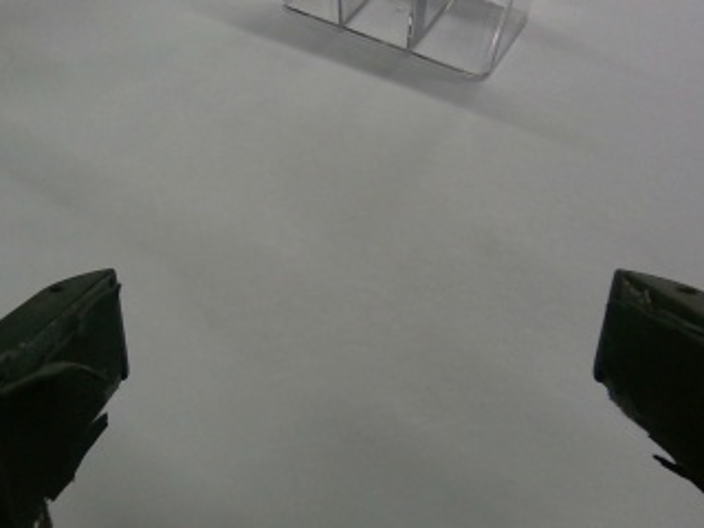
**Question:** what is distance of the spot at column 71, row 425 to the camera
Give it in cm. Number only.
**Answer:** 6.7

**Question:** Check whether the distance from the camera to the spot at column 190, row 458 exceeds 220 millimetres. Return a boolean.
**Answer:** False

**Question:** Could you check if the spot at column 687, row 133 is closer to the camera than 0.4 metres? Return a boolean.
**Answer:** True

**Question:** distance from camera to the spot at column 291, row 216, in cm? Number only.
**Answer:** 21.1

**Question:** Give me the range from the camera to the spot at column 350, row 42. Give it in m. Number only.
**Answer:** 0.260

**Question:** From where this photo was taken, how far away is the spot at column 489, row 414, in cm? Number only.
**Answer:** 17.4

